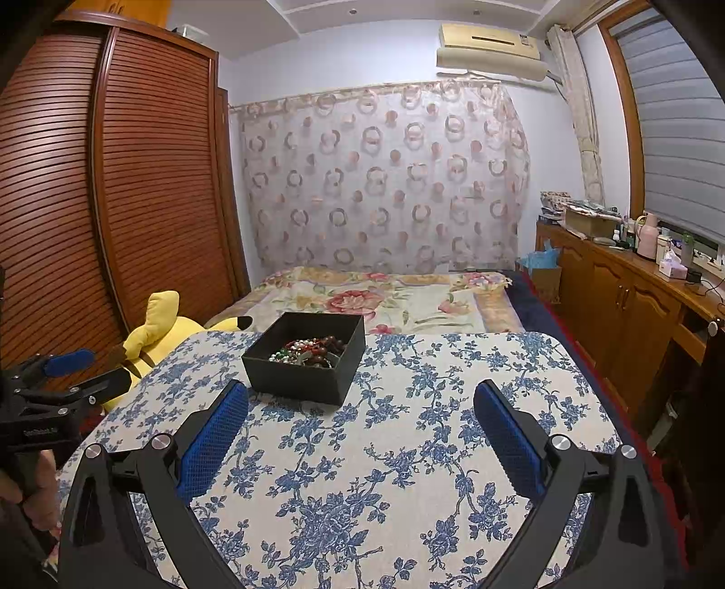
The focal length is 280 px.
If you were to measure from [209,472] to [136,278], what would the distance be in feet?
3.375

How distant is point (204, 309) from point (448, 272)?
1.784 metres

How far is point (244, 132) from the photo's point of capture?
74.69 inches

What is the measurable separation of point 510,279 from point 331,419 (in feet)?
4.343

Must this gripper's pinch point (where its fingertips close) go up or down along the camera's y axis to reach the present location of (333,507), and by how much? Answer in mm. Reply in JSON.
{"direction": "down", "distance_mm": 138}

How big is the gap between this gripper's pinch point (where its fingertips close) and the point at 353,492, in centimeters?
15.2

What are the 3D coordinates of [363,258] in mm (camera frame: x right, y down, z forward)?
(16, -381, 2234)

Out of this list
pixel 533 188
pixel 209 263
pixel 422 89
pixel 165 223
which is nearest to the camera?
pixel 165 223

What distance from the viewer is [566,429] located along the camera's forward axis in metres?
0.223

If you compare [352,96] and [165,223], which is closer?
[165,223]

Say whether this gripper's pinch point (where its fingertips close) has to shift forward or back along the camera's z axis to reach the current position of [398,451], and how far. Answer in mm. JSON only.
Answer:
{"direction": "forward", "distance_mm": 118}

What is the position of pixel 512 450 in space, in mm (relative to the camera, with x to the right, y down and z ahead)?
(47, 45, 69)

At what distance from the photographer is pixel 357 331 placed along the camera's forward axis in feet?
1.219

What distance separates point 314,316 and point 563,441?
38.2 centimetres

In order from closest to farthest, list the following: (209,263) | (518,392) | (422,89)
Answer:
1. (518,392)
2. (209,263)
3. (422,89)

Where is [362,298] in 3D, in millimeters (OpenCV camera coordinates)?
(7, -34, 1303)

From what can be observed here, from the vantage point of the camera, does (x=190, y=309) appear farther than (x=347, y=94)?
No

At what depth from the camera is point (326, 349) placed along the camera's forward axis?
36.8 centimetres

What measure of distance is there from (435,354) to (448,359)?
0.022 m

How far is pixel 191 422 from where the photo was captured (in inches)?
2.93

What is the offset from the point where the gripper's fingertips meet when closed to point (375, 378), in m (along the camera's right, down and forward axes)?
(0.018, 0.058, 0.226)

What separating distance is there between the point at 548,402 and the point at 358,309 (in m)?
0.973

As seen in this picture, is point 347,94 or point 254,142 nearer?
point 347,94

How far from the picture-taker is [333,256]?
226.6cm

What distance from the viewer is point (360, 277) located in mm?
1531

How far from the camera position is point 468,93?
5.067ft

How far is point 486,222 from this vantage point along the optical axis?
1.934m
